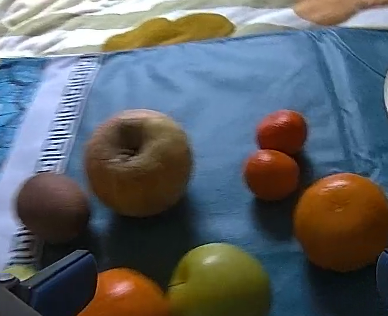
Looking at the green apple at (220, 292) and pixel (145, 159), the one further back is pixel (145, 159).
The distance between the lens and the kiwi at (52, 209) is 284 mm.
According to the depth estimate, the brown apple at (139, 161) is 267 mm from the camera.
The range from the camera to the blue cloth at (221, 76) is 401 mm.
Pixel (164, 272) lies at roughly 274 mm from the camera.
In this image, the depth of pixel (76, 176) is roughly 346 mm.
